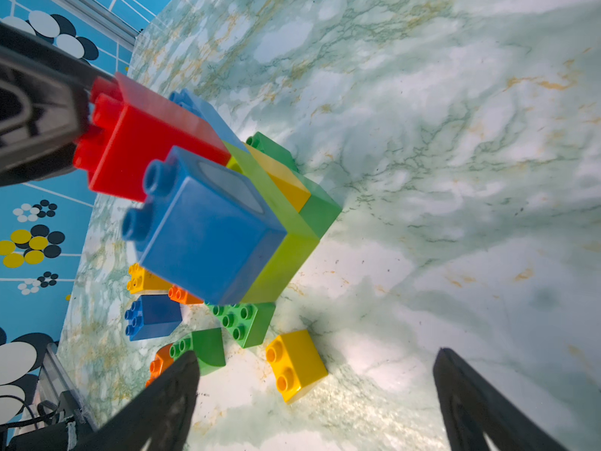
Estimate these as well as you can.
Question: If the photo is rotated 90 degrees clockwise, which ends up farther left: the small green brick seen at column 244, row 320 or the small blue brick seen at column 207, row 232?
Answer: the small green brick

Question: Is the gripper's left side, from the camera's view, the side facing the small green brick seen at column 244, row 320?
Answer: yes

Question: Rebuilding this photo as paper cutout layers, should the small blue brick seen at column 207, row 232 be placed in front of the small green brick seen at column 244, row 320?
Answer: yes

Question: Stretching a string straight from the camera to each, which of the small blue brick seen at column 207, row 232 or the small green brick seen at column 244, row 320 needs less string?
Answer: the small blue brick

